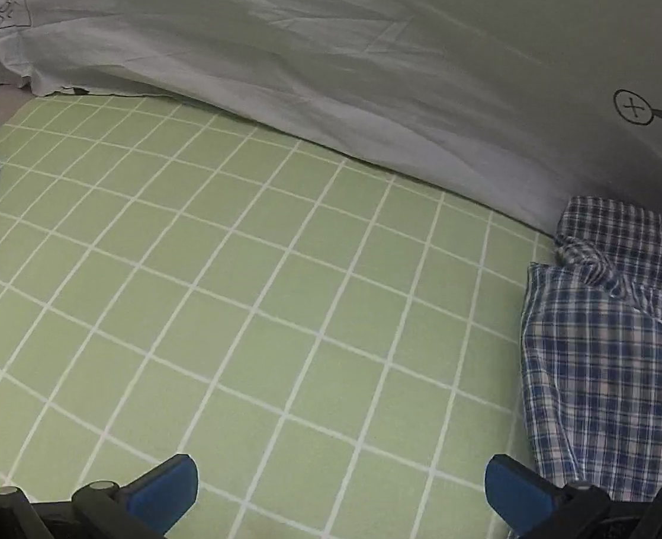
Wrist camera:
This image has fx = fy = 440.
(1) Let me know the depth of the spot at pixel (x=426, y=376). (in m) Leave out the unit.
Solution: 0.221
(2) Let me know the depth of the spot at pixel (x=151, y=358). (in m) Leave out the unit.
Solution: 0.207
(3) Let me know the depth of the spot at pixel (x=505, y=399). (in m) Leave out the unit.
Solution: 0.219
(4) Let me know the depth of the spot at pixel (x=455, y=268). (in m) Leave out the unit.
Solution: 0.271
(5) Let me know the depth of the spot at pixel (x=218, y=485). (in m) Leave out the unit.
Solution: 0.173
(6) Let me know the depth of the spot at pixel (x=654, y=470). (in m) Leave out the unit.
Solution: 0.171
